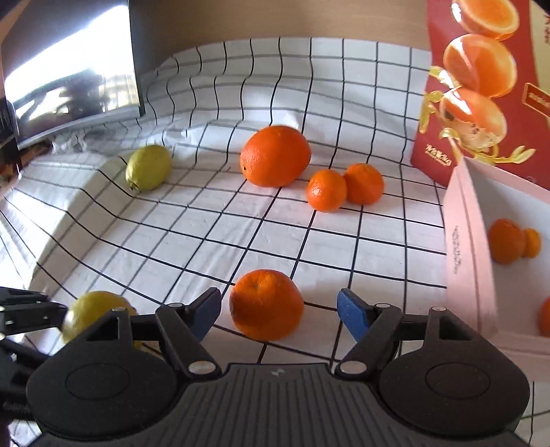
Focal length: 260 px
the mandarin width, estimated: 0.05 metres.
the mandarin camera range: 0.15 metres.
